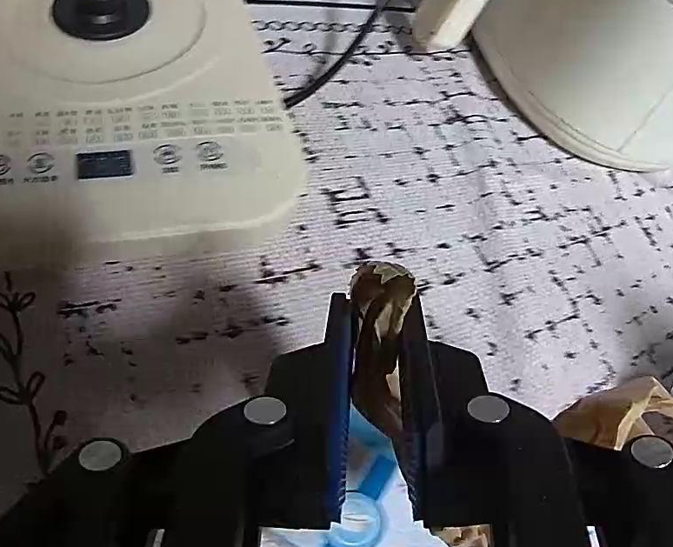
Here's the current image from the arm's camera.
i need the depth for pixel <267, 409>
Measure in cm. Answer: 9 cm
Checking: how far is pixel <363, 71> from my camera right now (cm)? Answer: 33 cm
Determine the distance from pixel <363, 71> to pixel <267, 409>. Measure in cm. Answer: 28 cm
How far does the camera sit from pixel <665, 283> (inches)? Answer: 12 in
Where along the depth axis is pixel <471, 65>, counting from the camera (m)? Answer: 0.36 m
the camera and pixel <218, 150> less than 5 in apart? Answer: Nope
